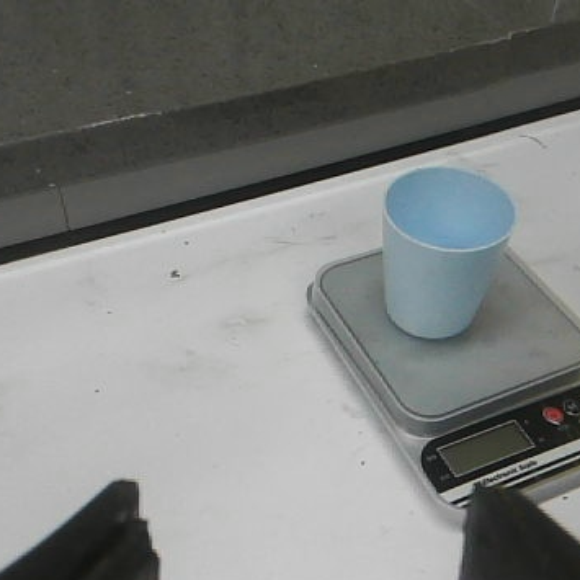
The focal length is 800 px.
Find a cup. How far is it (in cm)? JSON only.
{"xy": [450, 219], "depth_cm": 48.1}
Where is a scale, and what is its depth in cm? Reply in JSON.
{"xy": [507, 404], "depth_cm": 47.5}
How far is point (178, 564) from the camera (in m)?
0.427
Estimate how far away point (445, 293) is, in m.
0.454
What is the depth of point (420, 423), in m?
0.454
